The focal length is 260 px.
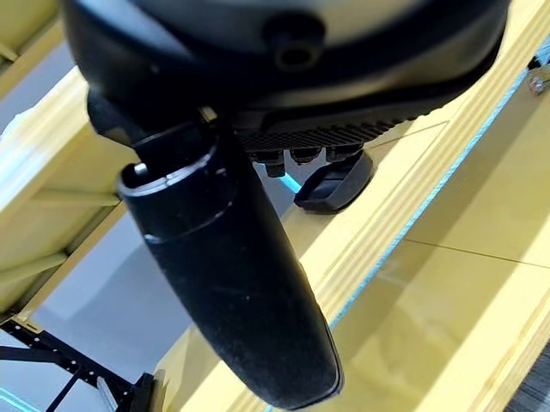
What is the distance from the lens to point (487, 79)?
38.2 cm

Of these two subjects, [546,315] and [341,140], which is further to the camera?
[546,315]

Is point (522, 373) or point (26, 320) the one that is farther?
point (26, 320)

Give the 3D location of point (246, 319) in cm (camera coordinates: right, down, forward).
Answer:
(-0.7, 2.8, 6.8)

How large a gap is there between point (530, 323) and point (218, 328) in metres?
0.645

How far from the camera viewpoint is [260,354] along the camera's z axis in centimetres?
7.5

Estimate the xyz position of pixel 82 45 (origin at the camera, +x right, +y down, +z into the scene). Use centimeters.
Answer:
(-3.4, -3.0, 4.7)

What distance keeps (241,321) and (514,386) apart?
0.620 metres

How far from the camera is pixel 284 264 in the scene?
68 millimetres

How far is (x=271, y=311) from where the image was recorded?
2.69 inches

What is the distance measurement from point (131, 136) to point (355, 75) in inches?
1.93

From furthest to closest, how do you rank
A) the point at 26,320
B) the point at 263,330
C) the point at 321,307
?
the point at 26,320 → the point at 321,307 → the point at 263,330

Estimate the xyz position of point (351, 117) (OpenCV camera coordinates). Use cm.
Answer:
(1.9, -2.4, 6.4)

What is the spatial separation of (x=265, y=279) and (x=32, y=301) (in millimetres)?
912

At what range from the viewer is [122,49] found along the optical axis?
0.046 metres

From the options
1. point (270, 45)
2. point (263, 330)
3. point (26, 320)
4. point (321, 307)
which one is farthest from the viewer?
point (26, 320)

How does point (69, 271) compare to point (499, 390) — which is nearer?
point (499, 390)

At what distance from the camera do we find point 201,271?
0.062 meters

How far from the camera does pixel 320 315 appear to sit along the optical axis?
8.1cm

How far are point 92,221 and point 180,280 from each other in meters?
0.765

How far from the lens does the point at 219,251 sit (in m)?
0.060

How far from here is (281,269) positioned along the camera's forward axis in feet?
0.220

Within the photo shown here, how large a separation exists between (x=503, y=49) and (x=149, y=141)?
1.881 ft
